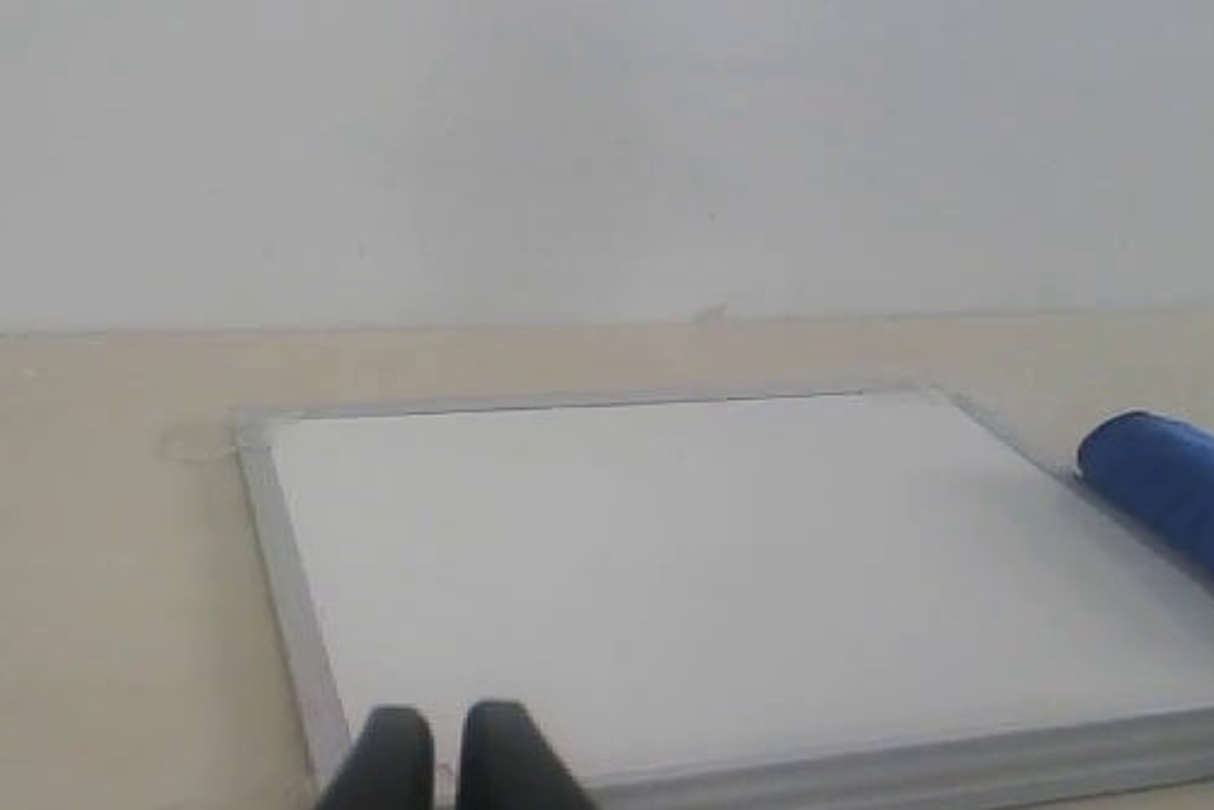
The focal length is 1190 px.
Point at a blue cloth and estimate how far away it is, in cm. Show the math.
Position in the image: (1159, 466)
Edge pixels: (1149, 525), (1213, 437)
Size in the image = √((1213 - 1149)² + (525 - 437)²) = 109 px
True size ≈ 5.3 cm
Depth = focal length × true size / size in the image = 1190 × 5.3 / 109 = 57.9 cm
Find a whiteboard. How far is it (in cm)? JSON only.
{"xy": [834, 583], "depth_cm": 49.7}
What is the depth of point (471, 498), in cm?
53.3
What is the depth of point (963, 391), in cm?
67.8
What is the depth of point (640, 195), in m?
0.691
